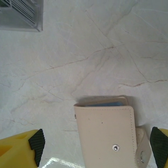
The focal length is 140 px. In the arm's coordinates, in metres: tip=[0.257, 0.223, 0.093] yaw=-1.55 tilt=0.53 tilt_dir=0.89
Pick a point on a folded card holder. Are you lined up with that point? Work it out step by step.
Folded card holder: at (105, 134)
Where the gripper would land: (122, 108)
Gap right in the picture ≈ -0.020 m
Gap up in the picture ≈ -0.037 m
Picture right, in the arm's axes = (cos(yaw), sin(yaw)) = (cos(-1.55), sin(-1.55)) = (0.021, -1.000)
Picture up, in the arm's axes = (-sin(yaw), cos(yaw)) = (1.000, 0.021)
Move = gap right * picture right + gap up * picture up = -0.020 * (0.021, -1.000) + (-0.037) * (1.000, 0.021) = (-0.037, 0.019) m
Goal = tip + move = (0.257, 0.223) + (-0.037, 0.019) = (0.220, 0.242) m
Distance to move = sqrt((-0.037)^2 + 0.019^2) = 0.042 m
Lined up (within 0.02 m)? 0.042 >= 0.02, so no
